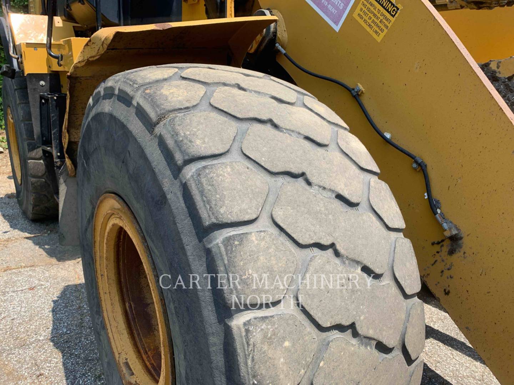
depth check: the surface at x=207, y=329 vs the metal bracket at x=53, y=125, which is farther
[A] the metal bracket at x=53, y=125
[B] the surface at x=207, y=329
-> A
For this image, is the surface at x=459, y=170 less than 4.7 feet away from the camera?
[A] No
[B] Yes
-> A
Tell me the distance between the camera and the surface at x=438, y=52.
[A] 9.7 feet
[B] 6.7 feet
[C] 13.9 feet
[D] 20.1 feet
-> A
camera to the surface at x=239, y=260 distance pls
[A] 8.0 feet
[B] 35.4 feet
[C] 3.8 feet
[D] 16.8 feet
-> A
How much distance lies between the metal bracket at x=53, y=125 and the surface at x=207, y=329, point to point?
[A] 7.5 feet
[B] 11.8 feet
-> A
